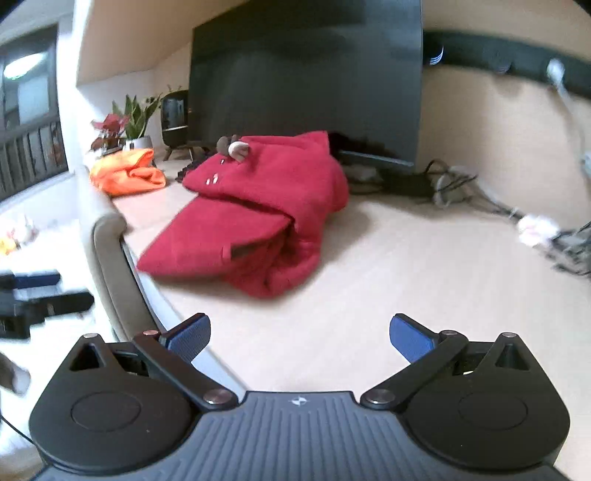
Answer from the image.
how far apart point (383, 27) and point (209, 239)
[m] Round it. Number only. 0.47
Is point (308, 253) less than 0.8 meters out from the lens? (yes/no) Yes.
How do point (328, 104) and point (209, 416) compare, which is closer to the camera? point (209, 416)
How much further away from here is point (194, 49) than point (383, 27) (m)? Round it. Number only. 0.37
